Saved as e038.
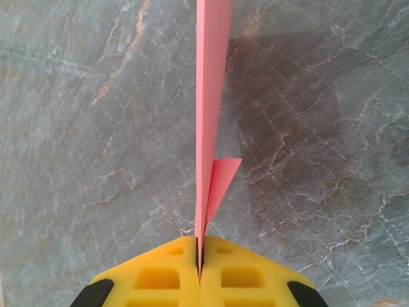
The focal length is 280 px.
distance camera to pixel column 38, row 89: 36.5cm.
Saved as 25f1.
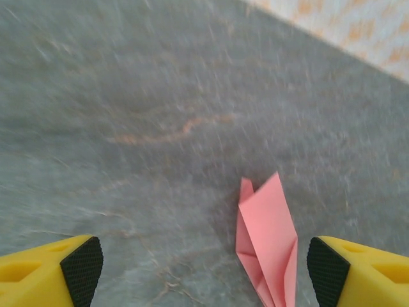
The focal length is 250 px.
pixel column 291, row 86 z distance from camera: 43.5cm.
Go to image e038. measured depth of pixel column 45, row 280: 35.9cm.
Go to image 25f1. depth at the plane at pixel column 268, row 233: 32.7cm.
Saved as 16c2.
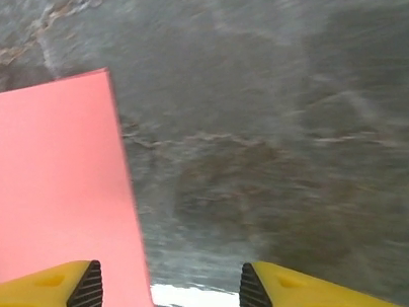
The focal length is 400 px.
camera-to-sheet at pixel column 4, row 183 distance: 12.9cm.
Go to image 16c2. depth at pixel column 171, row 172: 10.7cm.
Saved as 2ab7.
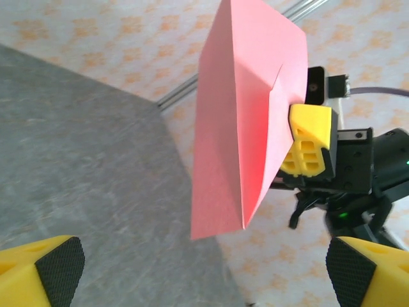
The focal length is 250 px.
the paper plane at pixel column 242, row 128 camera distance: 14.2cm.
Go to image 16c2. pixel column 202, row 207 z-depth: 10.6cm.
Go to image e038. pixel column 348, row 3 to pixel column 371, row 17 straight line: 1.4cm.
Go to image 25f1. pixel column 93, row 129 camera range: 27.3cm.
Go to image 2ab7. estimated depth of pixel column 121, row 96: 69.0cm.
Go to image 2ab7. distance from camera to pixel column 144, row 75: 73.4cm.
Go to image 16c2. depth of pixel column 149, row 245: 11.5cm.
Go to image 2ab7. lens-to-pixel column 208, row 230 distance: 15.2cm.
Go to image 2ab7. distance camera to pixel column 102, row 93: 62.4cm.
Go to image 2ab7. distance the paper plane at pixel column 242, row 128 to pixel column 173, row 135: 79.1cm.
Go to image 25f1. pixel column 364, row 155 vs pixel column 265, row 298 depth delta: 17.3cm.
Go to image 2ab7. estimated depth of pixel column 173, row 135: 92.0cm.
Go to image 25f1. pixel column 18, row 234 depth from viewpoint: 22.0cm.
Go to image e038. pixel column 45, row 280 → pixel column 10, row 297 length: 14.5cm.
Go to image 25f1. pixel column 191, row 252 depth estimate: 28.1cm.
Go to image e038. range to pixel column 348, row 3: 14.2cm.
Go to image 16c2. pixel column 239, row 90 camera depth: 9.7cm.
